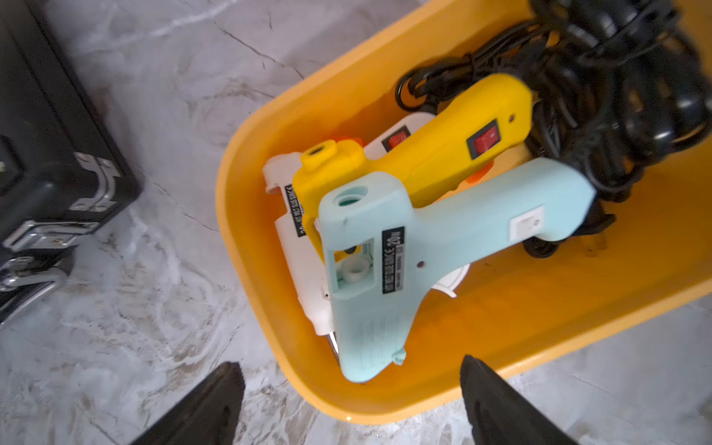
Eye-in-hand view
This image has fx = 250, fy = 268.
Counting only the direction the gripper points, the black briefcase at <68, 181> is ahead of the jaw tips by 9.0cm.
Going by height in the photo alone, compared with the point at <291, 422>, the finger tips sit higher.
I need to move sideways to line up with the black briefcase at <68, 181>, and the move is 17.7cm left.
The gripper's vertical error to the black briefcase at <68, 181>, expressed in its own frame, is 4.4cm up.
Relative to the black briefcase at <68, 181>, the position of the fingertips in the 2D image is lower.
